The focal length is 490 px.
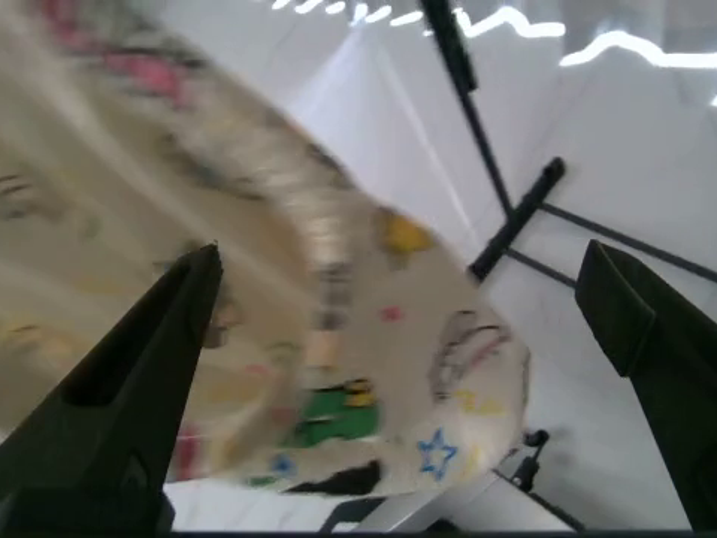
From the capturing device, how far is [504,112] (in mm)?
1326

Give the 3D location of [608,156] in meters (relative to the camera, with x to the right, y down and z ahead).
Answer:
(0.598, -0.269, 1.139)

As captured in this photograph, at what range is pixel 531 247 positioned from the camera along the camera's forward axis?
1138 millimetres

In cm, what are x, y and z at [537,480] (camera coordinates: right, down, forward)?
(34.3, 40.6, 91.6)

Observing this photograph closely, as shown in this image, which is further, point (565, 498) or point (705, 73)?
point (705, 73)

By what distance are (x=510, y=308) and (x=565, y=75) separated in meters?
0.67

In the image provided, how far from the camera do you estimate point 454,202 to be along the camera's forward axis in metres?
1.29

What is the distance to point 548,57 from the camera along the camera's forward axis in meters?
1.32

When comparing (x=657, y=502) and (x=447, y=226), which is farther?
(x=447, y=226)

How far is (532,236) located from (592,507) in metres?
0.58

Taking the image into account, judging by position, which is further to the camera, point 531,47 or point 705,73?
point 531,47

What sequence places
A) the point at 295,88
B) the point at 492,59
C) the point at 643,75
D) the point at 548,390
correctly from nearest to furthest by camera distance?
the point at 548,390 < the point at 643,75 < the point at 492,59 < the point at 295,88

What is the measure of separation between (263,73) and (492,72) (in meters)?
0.99

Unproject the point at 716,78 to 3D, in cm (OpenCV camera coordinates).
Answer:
(80.4, -42.8, 106.2)

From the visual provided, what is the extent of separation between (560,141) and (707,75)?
0.33 meters

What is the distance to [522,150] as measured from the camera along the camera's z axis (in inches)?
49.46

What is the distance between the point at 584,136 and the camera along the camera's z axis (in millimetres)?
1188

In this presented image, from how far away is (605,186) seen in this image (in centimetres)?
111.5

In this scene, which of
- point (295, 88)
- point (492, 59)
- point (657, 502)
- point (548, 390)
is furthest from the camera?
point (295, 88)

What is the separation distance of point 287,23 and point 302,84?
1.421 feet

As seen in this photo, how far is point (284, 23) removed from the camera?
206.9cm

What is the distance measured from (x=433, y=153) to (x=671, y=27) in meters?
0.62

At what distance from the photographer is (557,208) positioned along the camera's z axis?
1144mm
